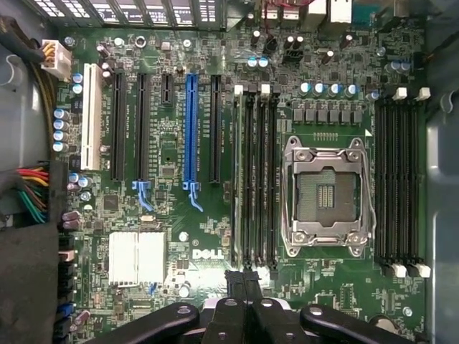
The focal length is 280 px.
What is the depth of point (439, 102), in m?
0.239
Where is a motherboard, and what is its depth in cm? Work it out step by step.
Location: (287, 143)
Edges: (68, 182), (423, 178)
Size in pixels = sqrt((423 - 68)**2 + (182 - 178)**2) = 355 px
Actual size ~ 30.9 cm
Depth = focal length * actual size / size in pixels = 280 * 30.9 / 355 = 24.4 cm
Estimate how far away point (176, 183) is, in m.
0.244
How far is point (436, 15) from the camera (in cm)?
24.3
